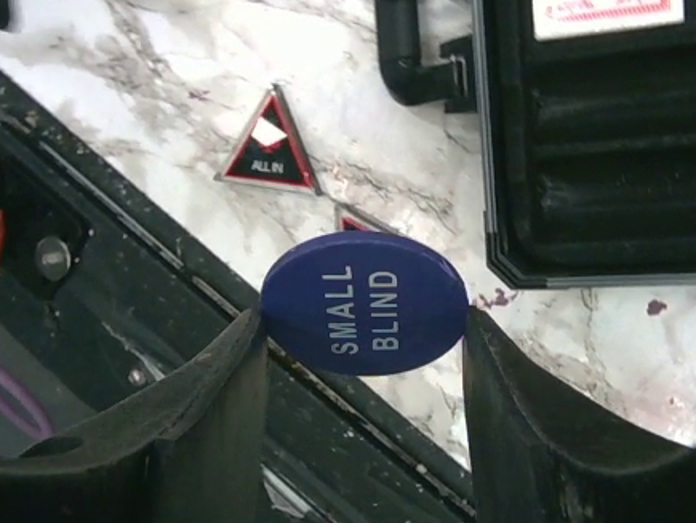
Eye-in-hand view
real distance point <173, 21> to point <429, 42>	16.7 centimetres
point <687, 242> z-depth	26.6 centimetres
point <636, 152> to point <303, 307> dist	21.1 centimetres
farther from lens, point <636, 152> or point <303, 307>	point <636, 152>
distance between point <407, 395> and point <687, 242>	17.7 centimetres
